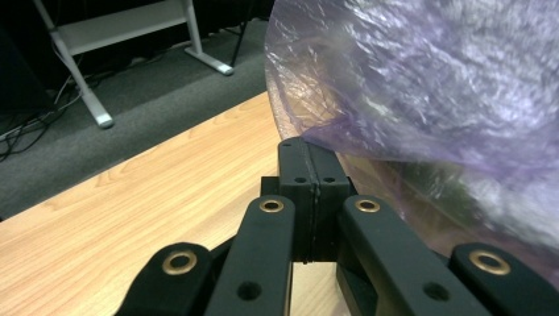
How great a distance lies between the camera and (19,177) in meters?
1.22

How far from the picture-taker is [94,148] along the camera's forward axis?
134.6 cm

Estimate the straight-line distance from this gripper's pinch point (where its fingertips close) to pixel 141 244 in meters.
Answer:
0.23

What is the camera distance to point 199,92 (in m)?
1.69

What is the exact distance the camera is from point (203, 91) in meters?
1.69

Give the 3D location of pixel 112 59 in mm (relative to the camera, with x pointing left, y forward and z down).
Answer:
(1075, 1830, -635)

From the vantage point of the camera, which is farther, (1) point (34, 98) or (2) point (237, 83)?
(2) point (237, 83)

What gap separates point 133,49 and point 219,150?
191.3cm

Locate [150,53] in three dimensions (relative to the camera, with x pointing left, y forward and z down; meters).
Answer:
(0.894, 1.979, -0.731)

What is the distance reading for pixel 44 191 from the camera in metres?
1.16

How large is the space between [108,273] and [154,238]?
4.6cm

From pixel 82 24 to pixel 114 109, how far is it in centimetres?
46.3

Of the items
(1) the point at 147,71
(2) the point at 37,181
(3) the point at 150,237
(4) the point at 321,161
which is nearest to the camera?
(4) the point at 321,161

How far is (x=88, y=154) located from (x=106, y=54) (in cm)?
82.0

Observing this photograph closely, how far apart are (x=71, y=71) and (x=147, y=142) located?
61.3cm

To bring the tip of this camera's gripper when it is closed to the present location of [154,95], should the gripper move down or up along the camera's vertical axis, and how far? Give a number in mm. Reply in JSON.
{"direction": "up", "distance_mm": 369}

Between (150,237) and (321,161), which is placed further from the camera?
(150,237)

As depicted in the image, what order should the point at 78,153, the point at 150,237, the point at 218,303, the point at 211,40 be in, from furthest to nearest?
1. the point at 211,40
2. the point at 78,153
3. the point at 150,237
4. the point at 218,303

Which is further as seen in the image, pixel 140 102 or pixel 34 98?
pixel 140 102

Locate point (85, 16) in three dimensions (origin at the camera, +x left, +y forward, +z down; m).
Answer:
(1.081, 1.577, -0.790)

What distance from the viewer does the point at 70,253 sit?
10.43 inches

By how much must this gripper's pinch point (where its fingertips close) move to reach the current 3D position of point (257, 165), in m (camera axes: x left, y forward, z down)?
(0.036, 0.234, 0.007)

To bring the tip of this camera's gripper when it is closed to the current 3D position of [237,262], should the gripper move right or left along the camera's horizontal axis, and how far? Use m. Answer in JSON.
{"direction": "left", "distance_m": 0.018}

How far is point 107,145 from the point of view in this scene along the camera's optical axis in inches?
53.37

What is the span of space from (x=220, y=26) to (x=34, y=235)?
218.6cm

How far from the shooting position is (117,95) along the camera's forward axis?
5.483ft

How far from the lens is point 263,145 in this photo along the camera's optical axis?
14.62 inches
